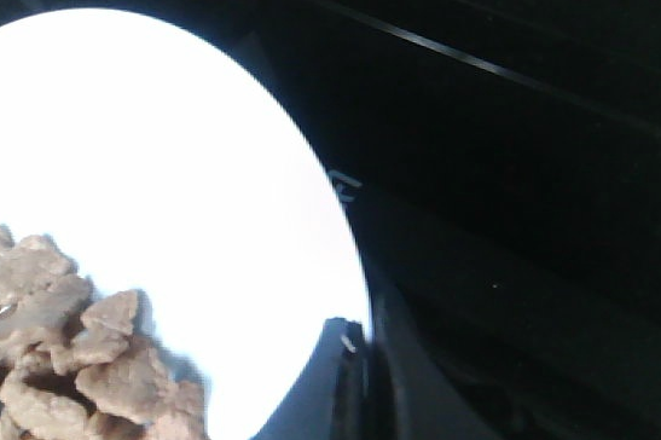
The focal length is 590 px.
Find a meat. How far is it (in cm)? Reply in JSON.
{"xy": [132, 387], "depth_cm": 14.2}
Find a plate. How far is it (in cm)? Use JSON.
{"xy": [129, 144], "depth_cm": 14.7}
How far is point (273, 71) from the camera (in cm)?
23.5
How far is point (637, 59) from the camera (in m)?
0.209
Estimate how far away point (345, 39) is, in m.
0.233
